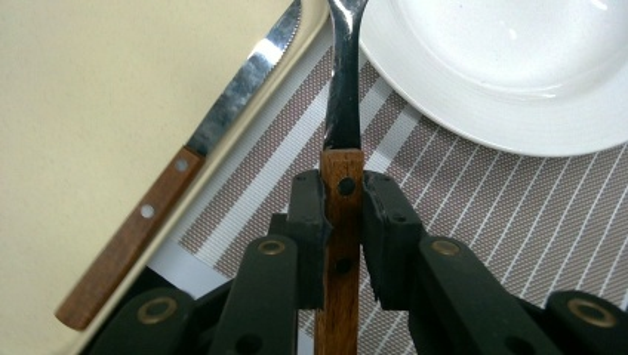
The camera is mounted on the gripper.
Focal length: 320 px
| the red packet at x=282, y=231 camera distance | not in this picture |
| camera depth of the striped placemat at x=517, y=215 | 7 inches |
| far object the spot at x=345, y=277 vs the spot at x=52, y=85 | the spot at x=52, y=85 |
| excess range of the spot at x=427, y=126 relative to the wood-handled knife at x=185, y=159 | 1 inch |
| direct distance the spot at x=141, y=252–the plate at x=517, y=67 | 9 inches |
